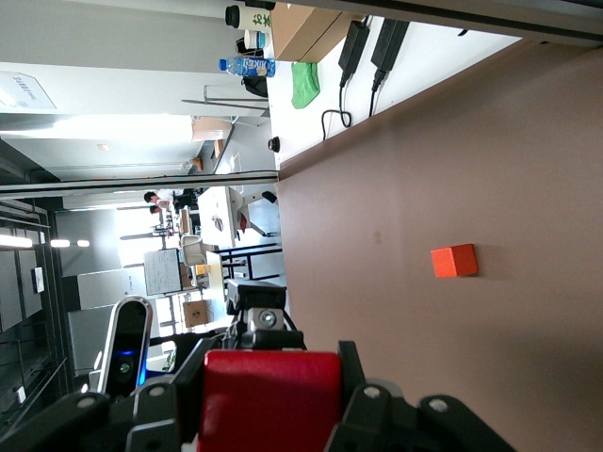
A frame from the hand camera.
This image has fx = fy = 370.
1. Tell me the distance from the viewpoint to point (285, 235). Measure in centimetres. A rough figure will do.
145 centimetres
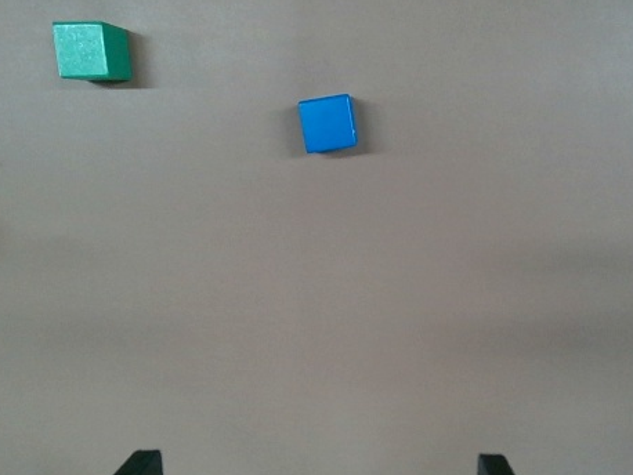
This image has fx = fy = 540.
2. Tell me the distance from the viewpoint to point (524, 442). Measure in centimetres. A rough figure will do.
63 centimetres
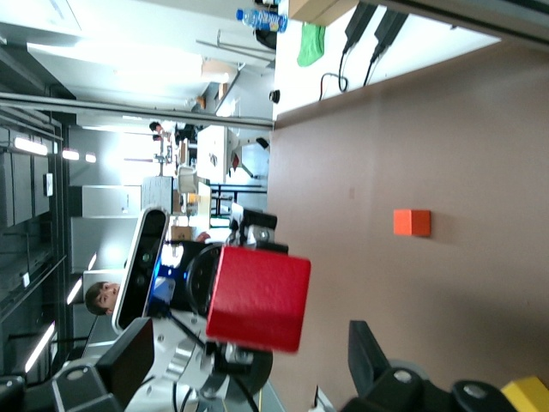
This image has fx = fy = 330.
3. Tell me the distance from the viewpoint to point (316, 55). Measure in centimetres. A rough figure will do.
108 centimetres
